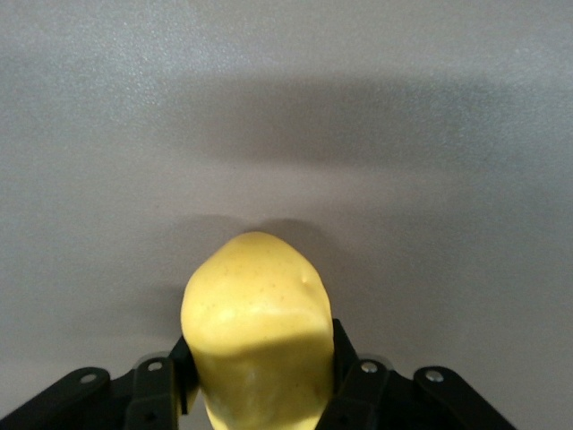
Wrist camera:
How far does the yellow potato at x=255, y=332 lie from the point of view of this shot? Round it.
11 centimetres.
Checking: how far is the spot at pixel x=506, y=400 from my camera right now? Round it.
17 centimetres.
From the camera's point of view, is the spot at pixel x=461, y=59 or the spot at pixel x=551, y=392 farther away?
The spot at pixel x=551, y=392.
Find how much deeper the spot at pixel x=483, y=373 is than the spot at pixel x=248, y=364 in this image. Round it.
5 centimetres.
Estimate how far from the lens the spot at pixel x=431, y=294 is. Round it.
15 centimetres.
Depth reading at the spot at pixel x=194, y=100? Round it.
13 centimetres.
